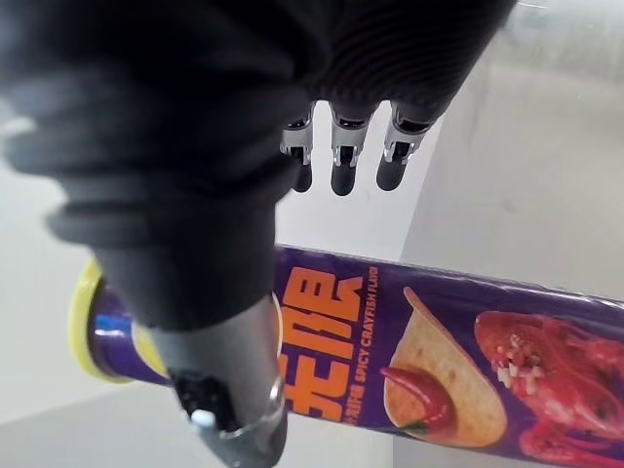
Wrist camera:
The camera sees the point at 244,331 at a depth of 65 mm.
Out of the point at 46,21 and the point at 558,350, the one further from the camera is the point at 558,350.
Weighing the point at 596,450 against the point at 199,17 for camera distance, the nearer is the point at 199,17.
